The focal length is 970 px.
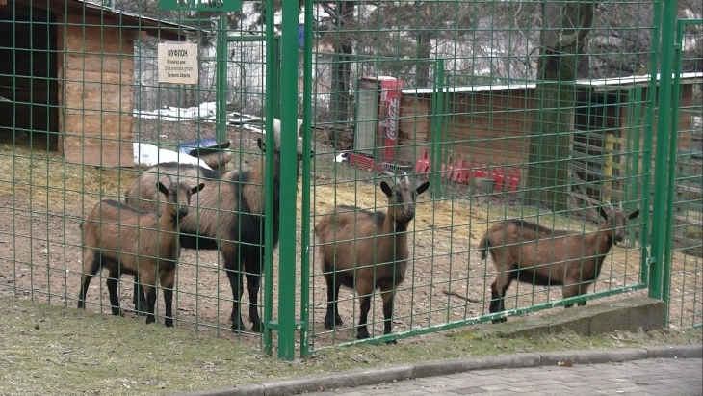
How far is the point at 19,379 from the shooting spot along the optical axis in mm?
5613

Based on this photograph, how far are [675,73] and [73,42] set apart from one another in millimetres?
7813

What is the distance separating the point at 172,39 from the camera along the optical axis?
14070 millimetres

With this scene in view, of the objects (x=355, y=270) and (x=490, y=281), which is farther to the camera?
(x=490, y=281)

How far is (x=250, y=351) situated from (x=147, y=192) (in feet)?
8.36

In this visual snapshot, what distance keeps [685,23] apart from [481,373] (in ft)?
12.2

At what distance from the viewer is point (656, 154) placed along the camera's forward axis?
8.27m

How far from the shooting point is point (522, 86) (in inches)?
390

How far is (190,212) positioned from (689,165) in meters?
4.52

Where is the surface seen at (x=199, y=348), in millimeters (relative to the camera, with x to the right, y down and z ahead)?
(-1020, 1010, 6512)

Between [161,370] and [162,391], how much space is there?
1.42 ft

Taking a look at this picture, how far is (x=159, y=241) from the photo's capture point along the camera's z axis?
7316mm

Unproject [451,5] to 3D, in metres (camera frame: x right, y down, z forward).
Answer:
(1.79, -3.45, 17.36)

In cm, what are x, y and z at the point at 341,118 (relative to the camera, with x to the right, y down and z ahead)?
(-14, -112, 1357)

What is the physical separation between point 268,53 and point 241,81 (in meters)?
0.35

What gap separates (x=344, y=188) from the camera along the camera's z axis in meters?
13.6

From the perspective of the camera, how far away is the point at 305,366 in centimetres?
618

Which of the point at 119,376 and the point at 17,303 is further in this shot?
the point at 17,303

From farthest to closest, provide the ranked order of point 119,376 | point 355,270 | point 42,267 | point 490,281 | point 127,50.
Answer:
point 127,50 → point 490,281 → point 42,267 → point 355,270 → point 119,376

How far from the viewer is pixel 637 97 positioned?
1143 cm

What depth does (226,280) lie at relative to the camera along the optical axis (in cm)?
917

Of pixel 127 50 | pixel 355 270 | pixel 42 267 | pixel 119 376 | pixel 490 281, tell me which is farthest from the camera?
pixel 127 50

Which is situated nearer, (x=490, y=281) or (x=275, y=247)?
(x=275, y=247)
